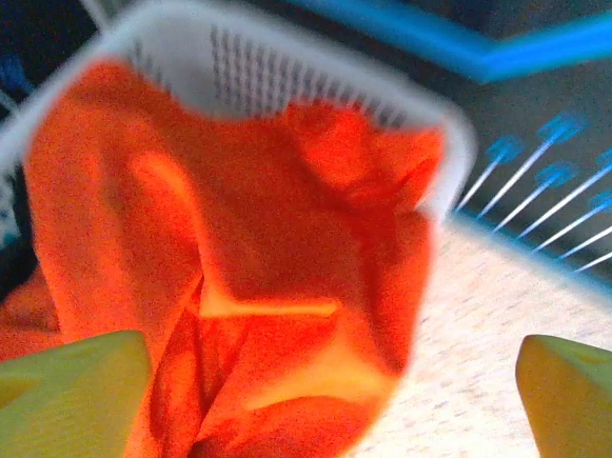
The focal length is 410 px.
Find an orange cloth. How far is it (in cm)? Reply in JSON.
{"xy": [260, 244], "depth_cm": 21.7}
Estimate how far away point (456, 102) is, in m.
0.266
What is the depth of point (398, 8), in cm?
23.1
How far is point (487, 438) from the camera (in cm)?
28.5
